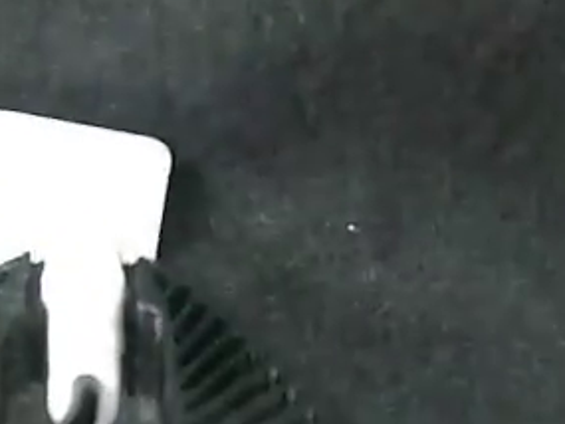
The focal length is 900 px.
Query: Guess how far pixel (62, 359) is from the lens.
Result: 115 mm
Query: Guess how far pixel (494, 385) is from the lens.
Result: 177 mm
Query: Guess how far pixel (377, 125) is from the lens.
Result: 166 mm
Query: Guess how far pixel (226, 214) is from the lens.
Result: 172 mm
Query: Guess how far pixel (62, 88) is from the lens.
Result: 167 mm
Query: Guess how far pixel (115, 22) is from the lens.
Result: 164 mm
